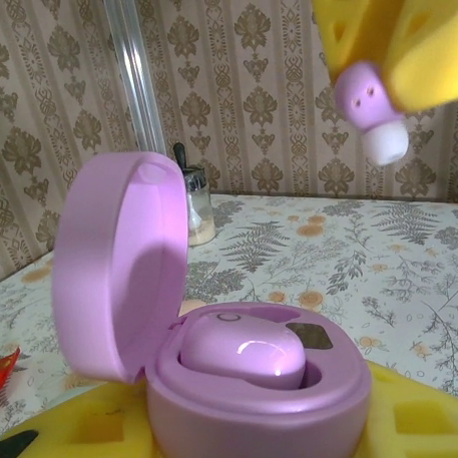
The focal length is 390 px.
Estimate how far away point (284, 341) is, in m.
0.063
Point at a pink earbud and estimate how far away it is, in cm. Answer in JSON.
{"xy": [229, 345], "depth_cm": 6.2}
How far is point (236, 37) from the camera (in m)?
0.694
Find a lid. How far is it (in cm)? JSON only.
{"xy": [135, 278], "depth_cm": 8.5}
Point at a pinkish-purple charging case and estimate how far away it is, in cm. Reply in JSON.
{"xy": [222, 428], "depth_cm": 5.2}
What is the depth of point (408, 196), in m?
0.710
